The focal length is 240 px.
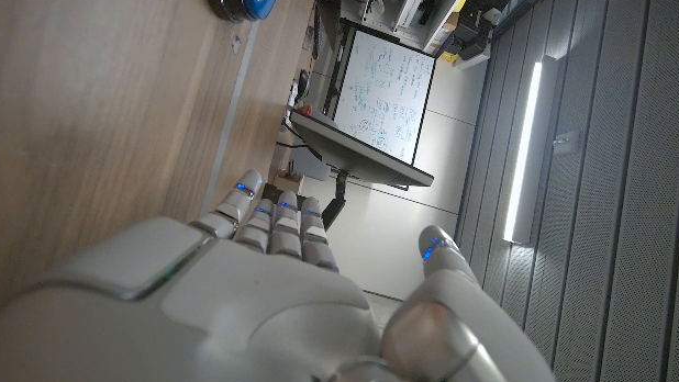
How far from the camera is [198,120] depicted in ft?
0.697

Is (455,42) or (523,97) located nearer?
(523,97)

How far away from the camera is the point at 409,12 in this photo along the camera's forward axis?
207.6 cm

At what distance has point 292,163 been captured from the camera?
3.581 feet

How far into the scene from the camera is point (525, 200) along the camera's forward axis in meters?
1.637

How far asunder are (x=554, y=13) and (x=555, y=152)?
3.423 feet

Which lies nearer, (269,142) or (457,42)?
(269,142)

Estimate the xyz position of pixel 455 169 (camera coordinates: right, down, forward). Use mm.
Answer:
(1115, -189, 2363)

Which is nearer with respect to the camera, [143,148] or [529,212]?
[143,148]

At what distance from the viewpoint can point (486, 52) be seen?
2202mm

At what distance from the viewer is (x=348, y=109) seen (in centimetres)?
206.3

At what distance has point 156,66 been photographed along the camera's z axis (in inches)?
5.99

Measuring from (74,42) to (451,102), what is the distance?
2693mm

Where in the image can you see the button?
(240, 1)

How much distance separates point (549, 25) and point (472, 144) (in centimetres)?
93.5

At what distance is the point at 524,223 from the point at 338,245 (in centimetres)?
141.4

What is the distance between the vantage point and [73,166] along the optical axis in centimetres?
11.6

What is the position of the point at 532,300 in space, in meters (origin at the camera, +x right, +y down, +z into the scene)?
(1.168, 0.614, 1.479)
